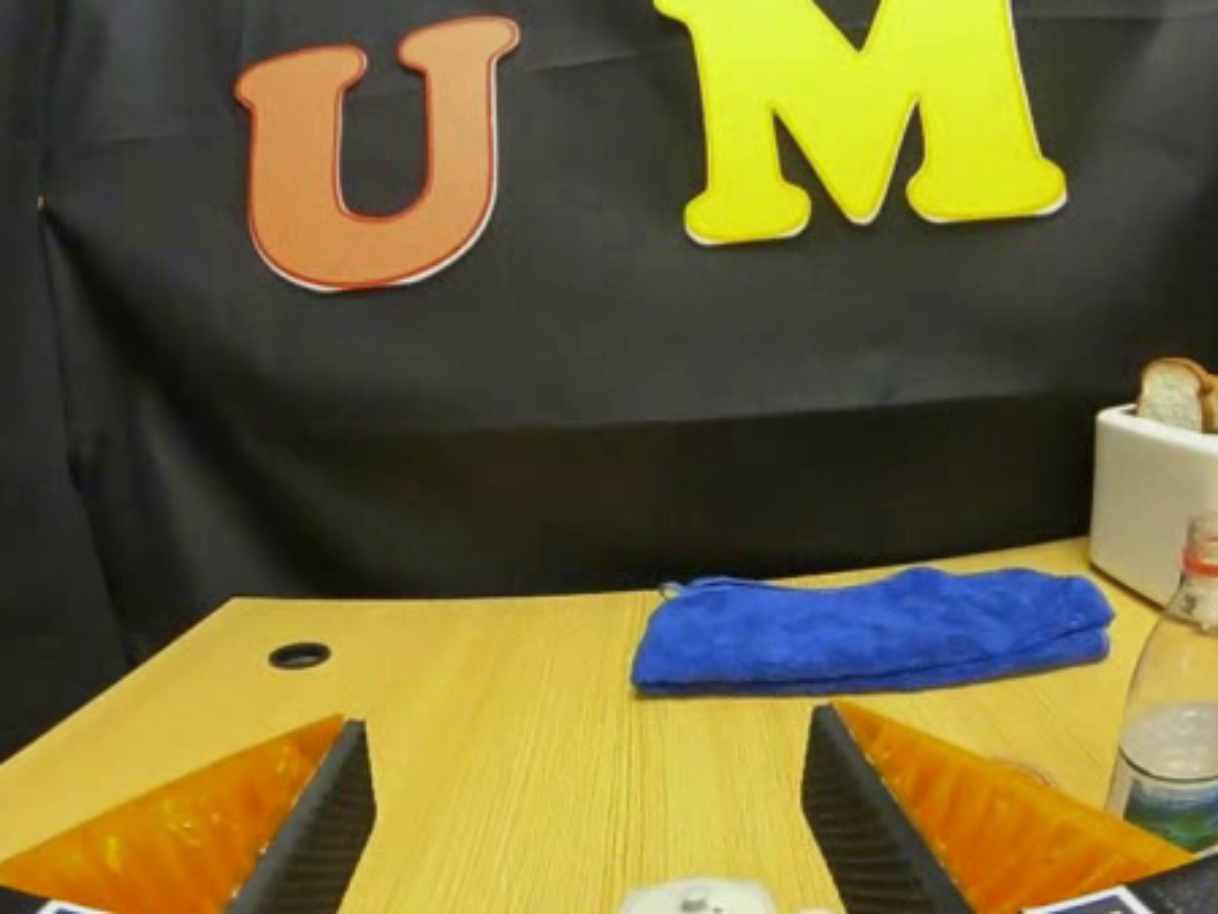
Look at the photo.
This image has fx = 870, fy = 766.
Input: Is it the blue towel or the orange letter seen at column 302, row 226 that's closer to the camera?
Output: the blue towel
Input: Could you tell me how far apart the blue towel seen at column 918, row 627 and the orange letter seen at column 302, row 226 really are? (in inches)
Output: 26 inches
